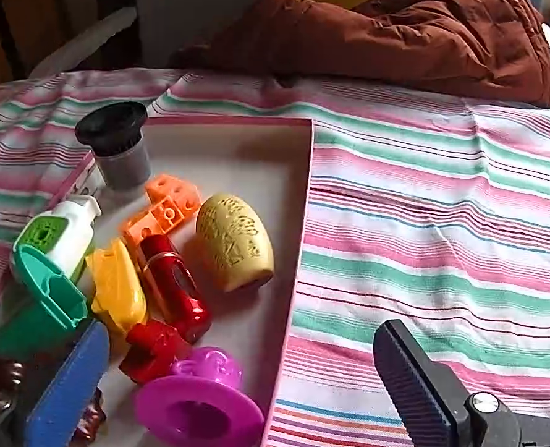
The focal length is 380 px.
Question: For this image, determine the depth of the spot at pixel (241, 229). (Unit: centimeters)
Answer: The distance from the camera to the spot at pixel (241, 229) comes out to 22.5 centimetres.

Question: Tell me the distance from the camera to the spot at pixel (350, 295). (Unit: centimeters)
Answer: The distance between the lens and the spot at pixel (350, 295) is 22.8 centimetres.

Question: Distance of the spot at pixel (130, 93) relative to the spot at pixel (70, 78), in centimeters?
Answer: The distance separating the spot at pixel (70, 78) and the spot at pixel (130, 93) is roughly 15.1 centimetres.

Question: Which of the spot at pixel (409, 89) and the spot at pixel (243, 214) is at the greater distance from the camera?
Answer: Of the spot at pixel (409, 89) and the spot at pixel (243, 214), the more remote from the camera is the spot at pixel (409, 89).

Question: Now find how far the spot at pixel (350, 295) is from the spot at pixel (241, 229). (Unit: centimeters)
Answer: The spot at pixel (241, 229) and the spot at pixel (350, 295) sit about 7.8 centimetres from each other.

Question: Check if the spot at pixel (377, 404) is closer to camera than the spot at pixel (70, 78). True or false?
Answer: True

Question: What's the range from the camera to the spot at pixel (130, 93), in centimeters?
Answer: Measured from the camera, the spot at pixel (130, 93) is 44.2 centimetres away.

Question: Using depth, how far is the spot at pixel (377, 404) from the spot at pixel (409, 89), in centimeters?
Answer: A string stretched from the spot at pixel (377, 404) to the spot at pixel (409, 89) would measure 36.7 centimetres.

